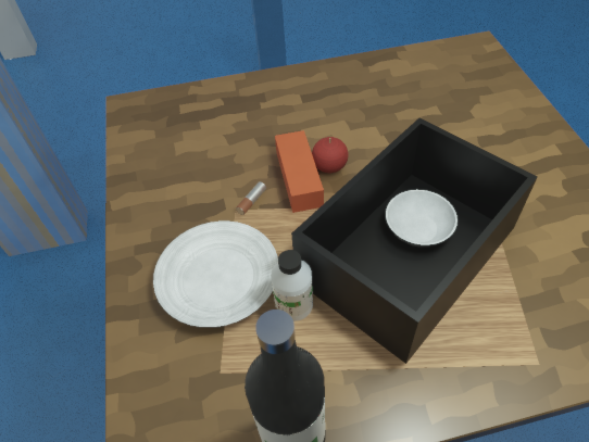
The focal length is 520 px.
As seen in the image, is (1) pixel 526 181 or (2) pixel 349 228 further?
(2) pixel 349 228

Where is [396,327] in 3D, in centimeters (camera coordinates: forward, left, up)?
(64.2, -12.7, -13.3)

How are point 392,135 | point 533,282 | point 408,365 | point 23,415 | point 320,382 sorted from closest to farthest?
point 320,382 < point 408,365 < point 533,282 < point 392,135 < point 23,415

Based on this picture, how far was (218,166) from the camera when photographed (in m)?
0.935

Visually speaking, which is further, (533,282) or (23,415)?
(23,415)

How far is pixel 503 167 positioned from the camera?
74.3 cm

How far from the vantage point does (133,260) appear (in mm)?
817

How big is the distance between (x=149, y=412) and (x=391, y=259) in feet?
1.320

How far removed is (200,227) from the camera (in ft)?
2.694

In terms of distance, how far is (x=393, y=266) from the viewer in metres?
0.781

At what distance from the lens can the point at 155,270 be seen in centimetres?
77.3

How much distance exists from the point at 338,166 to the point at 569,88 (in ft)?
6.797

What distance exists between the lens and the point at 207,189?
902 mm

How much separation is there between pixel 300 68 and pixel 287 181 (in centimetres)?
37.0

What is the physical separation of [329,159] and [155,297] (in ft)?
1.168

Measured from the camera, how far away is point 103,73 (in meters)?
2.689

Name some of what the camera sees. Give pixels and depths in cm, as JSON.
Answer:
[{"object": "bottle", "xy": [286, 395], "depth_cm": 45.3}, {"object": "battery", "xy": [251, 198], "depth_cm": 86.2}, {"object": "plate", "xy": [215, 274], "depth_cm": 78.8}]

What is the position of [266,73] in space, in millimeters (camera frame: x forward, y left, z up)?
(1102, 59, 316)
